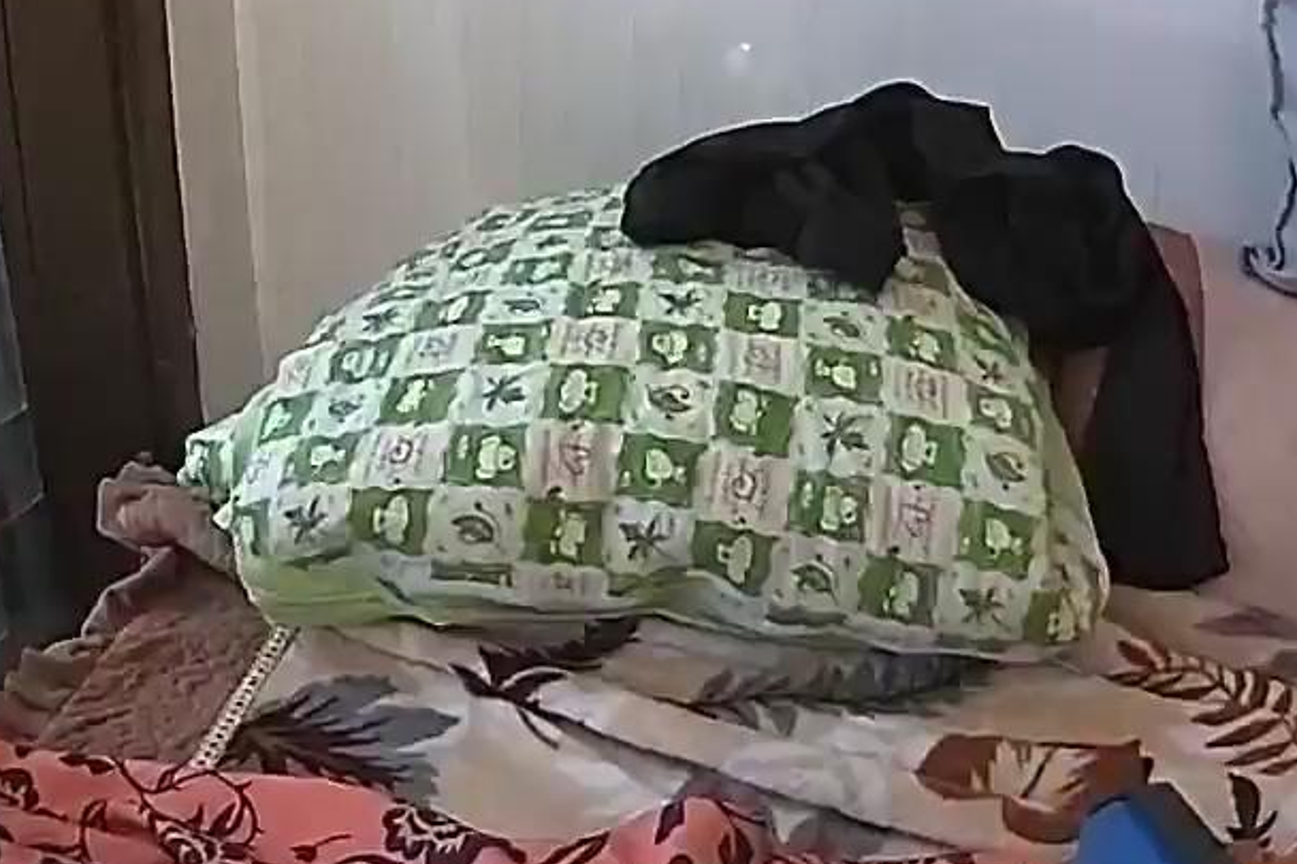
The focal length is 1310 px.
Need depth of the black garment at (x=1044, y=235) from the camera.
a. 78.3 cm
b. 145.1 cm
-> a
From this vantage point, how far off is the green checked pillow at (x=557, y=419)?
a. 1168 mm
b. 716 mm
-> b
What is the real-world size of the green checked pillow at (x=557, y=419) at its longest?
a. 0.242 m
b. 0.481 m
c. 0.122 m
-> b
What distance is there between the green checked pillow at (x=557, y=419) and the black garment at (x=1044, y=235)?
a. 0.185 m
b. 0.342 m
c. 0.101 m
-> b
